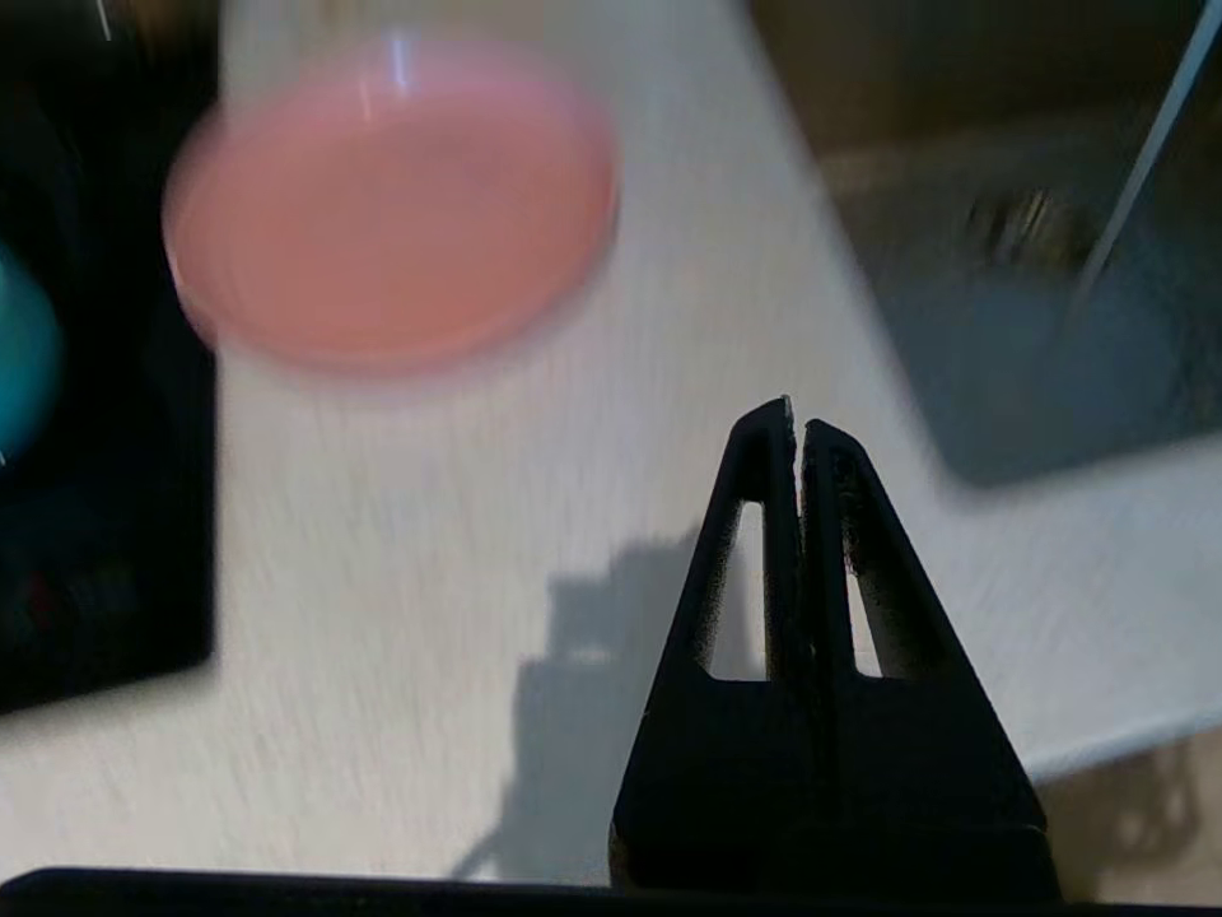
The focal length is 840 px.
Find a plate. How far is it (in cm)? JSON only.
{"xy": [391, 204], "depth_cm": 39.7}
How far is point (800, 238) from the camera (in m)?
0.392
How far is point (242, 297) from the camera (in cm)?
35.7
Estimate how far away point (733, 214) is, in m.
0.398
